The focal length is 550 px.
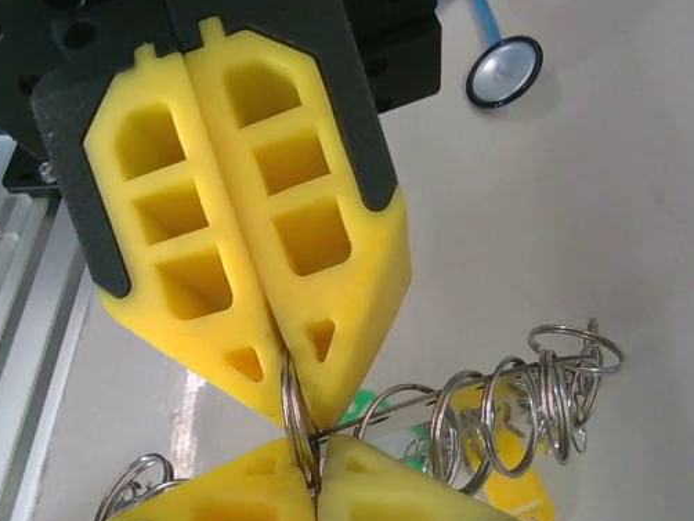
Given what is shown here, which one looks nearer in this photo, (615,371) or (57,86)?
(57,86)

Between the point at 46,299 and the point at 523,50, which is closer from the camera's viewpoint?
the point at 46,299

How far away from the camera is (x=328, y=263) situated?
94mm

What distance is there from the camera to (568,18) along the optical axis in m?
0.359

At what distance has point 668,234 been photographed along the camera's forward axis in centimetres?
27.5

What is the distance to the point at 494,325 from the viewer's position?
259mm

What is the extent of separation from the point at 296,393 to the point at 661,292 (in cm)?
23.5

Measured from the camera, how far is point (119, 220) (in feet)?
0.276

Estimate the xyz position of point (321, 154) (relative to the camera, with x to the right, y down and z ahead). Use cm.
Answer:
(-0.4, -1.7, 8.7)

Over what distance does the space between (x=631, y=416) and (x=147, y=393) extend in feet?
0.713

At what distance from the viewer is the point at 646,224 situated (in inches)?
10.97

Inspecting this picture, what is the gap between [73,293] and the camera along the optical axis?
0.952 ft

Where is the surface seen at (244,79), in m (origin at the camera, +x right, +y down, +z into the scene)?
(-0.017, -0.029, 0.087)

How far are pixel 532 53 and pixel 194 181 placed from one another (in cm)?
27.9

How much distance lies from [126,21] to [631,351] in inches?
9.44

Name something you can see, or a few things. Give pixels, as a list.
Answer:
- keyring [297,423]

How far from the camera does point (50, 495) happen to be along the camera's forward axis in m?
0.236

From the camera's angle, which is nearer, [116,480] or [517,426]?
[517,426]
